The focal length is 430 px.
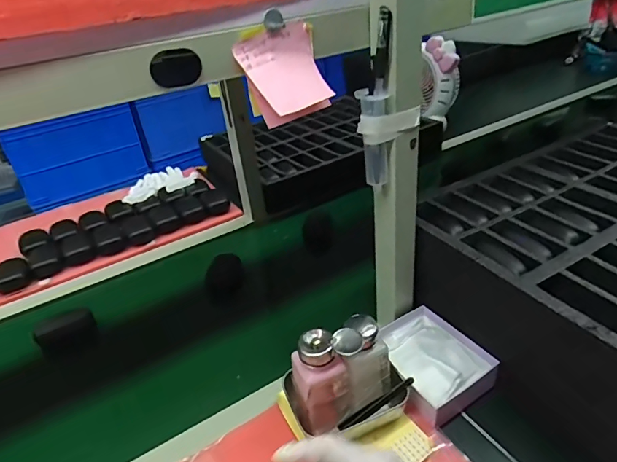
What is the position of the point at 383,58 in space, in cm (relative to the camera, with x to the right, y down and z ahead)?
(7.4, -17.2, 43.1)

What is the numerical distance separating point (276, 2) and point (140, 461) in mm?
578

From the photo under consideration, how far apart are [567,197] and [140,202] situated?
86.1cm

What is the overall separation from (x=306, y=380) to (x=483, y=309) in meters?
0.237

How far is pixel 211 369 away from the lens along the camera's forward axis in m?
0.834

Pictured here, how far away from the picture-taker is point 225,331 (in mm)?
842

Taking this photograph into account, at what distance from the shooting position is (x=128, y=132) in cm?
221.7

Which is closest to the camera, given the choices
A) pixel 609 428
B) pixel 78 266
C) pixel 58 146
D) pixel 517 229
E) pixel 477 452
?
pixel 609 428

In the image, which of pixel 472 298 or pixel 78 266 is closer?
pixel 472 298

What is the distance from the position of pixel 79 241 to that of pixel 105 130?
4.830 ft

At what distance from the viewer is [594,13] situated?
1618 mm

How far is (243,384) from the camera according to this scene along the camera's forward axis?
837mm

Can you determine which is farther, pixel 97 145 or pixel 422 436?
pixel 97 145

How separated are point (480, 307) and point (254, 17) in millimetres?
413

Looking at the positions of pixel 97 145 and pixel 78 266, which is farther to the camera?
pixel 97 145

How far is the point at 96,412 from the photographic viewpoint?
2.492 ft

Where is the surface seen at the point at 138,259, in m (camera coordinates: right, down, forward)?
(-0.354, 0.060, 0.903)

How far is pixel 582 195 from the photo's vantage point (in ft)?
2.025

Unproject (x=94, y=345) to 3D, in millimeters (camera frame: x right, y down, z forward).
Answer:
(-380, 204, 768)

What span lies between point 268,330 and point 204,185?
0.428 m

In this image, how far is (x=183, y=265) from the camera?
0.831 metres

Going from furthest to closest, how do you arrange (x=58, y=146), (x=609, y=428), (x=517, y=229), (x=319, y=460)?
1. (x=58, y=146)
2. (x=517, y=229)
3. (x=609, y=428)
4. (x=319, y=460)

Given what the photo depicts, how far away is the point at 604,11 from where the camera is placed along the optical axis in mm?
1534
